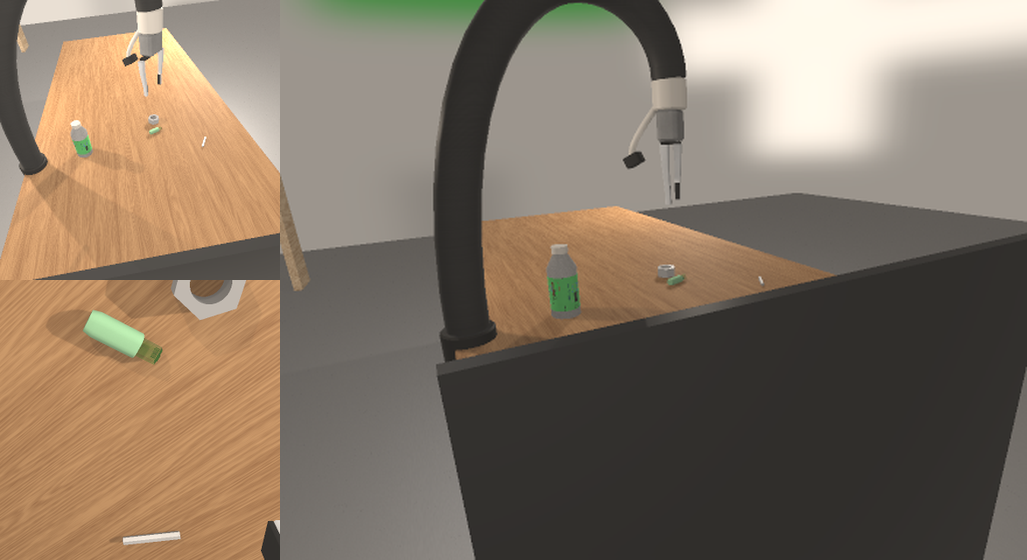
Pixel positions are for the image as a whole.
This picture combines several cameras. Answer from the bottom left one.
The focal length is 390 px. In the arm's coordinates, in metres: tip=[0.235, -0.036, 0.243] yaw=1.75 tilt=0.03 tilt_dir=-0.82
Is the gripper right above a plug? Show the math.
Plug: pixel (121, 337)
Going straight down, the gripper lands at: (125, 335)
Gap right in the picture ≈ -0.002 m
Gap up in the picture ≈ -0.001 m
Picture right, in the arm's axes = (cos(yaw), sin(yaw)) = (cos(1.75), sin(1.75)) = (-0.178, 0.984)
Picture up, in the arm's axes = (-sin(yaw), cos(yaw)) = (-0.984, -0.178)
Move = gap right × picture right + gap up × picture up = -0.002 × (-0.178, 0.984) + (-0.001) × (-0.984, -0.178) = (0.001, -0.002) m
Target = tip + move = (0.235, -0.036) + (0.001, -0.002) = (0.236, -0.038) m
Distance to move = √(0.001² + (-0.002)²) = 0.002 m
Lined up (within 0.02 m)? 0.002 < 0.02, so yes
